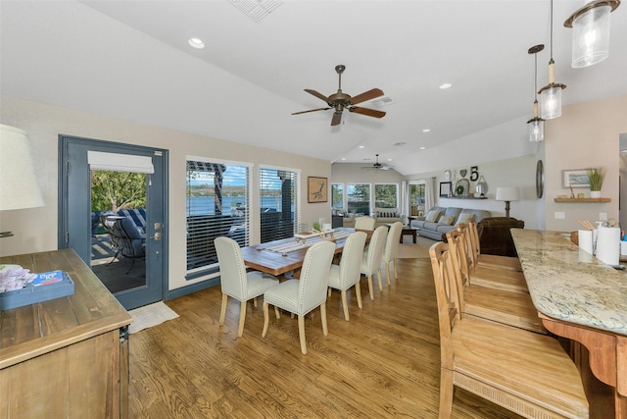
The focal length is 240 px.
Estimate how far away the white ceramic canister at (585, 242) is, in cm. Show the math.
Edges: (585, 230), (586, 253)
True span ≈ 16.1 cm
Span in pixels = √((586 − 585)² + (253 − 230)²) = 23 px
Depth = focal length × true span / span in pixels = 240 × 16.1 / 23 = 168.0 cm
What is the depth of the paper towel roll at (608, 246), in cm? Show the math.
Edges: (608, 227), (607, 264)
True span ≈ 22.2 cm
Span in pixels = √((608 − 607)² + (264 − 227)²) = 37 px
Depth = focal length × true span / span in pixels = 240 × 22.2 / 37 = 144.0 cm
